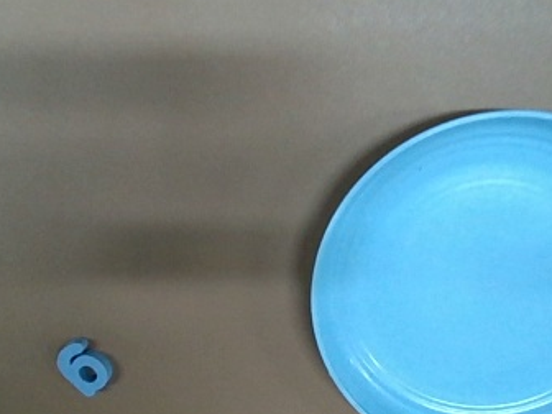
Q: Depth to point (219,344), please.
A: 37.1 centimetres from the camera.
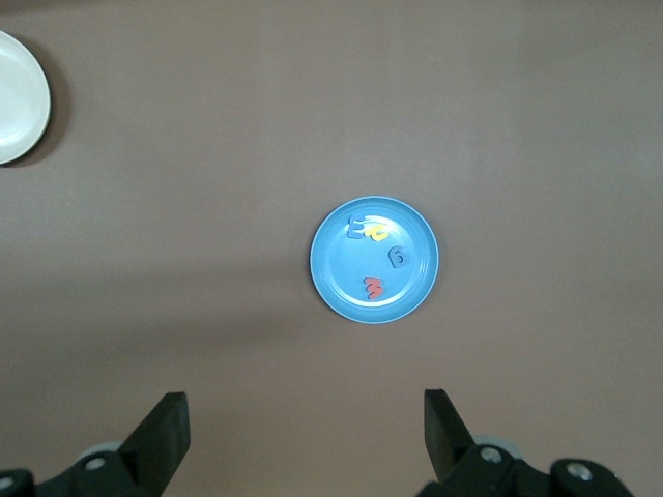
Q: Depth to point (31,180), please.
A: 61.1 centimetres from the camera.
